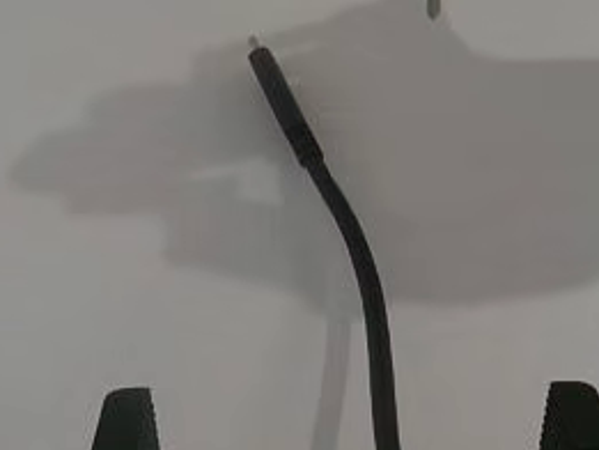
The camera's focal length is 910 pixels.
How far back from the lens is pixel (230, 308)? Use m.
0.219
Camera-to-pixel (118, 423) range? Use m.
0.165
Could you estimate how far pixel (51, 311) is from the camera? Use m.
0.222
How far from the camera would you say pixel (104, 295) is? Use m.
0.224
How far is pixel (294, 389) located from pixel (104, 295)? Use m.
0.054
